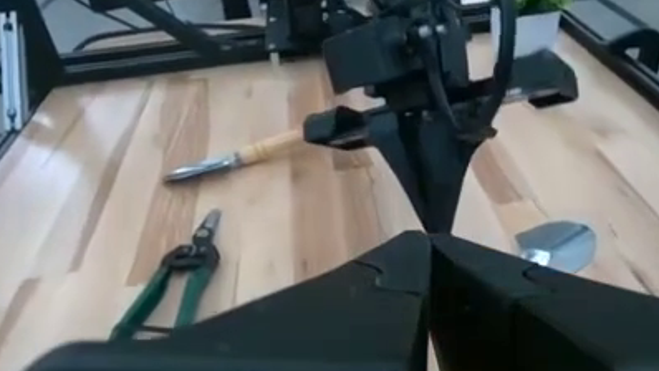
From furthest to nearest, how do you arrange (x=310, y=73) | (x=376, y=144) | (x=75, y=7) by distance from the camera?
1. (x=75, y=7)
2. (x=310, y=73)
3. (x=376, y=144)

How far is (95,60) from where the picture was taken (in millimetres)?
784

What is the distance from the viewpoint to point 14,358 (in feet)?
1.317

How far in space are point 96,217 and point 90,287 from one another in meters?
0.090

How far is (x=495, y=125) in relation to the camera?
1.856 feet

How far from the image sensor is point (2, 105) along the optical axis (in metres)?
0.731

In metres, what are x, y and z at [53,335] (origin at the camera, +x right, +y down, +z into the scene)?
(-0.199, 0.108, 0.413)

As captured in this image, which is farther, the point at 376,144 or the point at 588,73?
the point at 588,73

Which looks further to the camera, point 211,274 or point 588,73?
point 588,73

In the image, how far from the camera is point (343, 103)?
0.643 m

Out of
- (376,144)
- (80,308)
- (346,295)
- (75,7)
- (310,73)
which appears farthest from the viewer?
(75,7)

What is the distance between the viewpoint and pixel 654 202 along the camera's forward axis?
442 millimetres

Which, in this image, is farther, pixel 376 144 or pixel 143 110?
pixel 143 110

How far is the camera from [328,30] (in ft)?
2.459

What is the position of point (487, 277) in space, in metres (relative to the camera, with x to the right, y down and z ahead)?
(0.022, 0.013, 0.074)

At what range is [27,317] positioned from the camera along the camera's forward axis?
1.415ft

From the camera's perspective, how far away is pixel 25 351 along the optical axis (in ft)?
1.325

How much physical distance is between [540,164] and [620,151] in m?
0.083

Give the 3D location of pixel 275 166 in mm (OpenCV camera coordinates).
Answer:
(-53, -20, 552)

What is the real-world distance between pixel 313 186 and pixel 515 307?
456mm

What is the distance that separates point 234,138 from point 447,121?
33.6cm

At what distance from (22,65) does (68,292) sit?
38.9 centimetres

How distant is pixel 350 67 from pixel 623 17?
9.594ft
